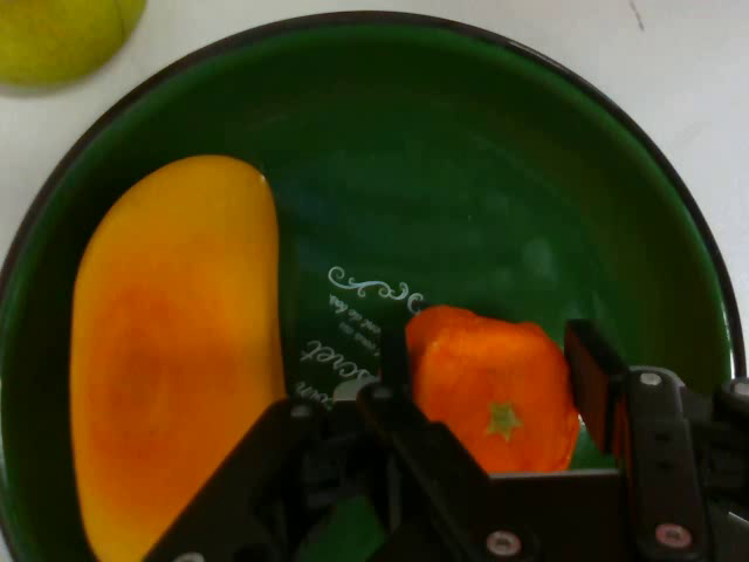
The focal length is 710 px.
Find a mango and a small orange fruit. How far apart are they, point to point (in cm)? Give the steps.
Mango: pixel (176, 350), depth ≈ 19.1 cm
Small orange fruit: pixel (496, 397), depth ≈ 17.7 cm
Difference across the image ≈ 8.4 cm
Depth difference = 19.1 - 17.7 = 1.4 cm
Distance = √(difference across the image² + depth difference²) = √(8.4² + 1.4²) = 8.5 cm
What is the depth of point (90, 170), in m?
0.208
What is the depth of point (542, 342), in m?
0.184
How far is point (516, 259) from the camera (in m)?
0.237
